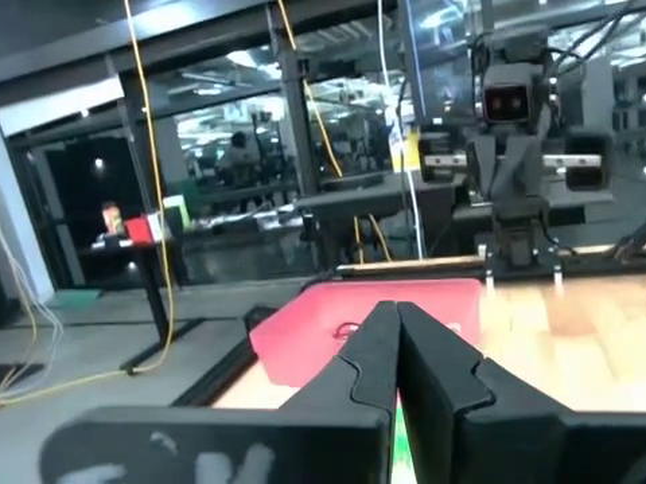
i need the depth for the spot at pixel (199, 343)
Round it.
2.9 m
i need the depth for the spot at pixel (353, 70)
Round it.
1.2 m
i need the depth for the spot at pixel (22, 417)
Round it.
2.4 m
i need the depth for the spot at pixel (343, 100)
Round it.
3.3 m
